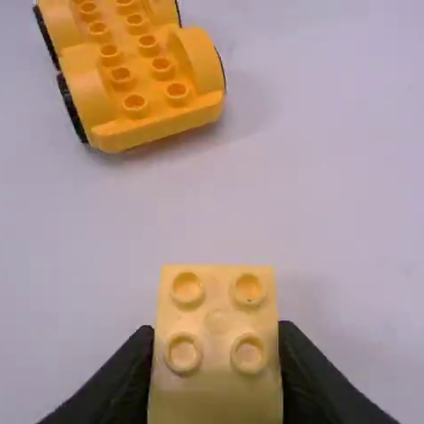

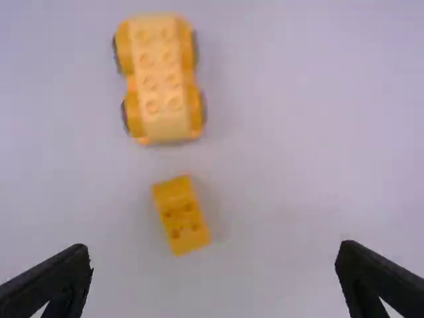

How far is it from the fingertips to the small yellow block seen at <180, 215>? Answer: The gap is 11 cm.
